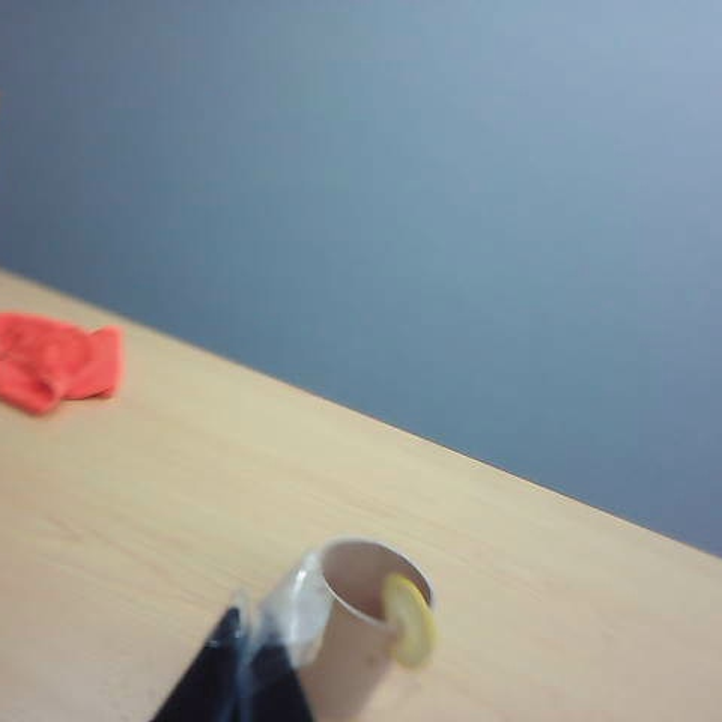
Query: What's the spatial distance between the lemon slice located at [408, 617] and the paper cup located at [349, 640], in centimeters? Use a full sentence.
Result: The estimated distance from the paper cup to the lemon slice is 3.9 cm.
Query: Camera distance of the paper cup, in centimeters? Use a full sentence.
Result: The camera sees the paper cup at a depth of 40.0 cm.
Query: Compute the depth of the lemon slice in camera coordinates. [centimeters] Use a full sentence.
Result: From where the picture was taken, the lemon slice is about 38.8 cm away.
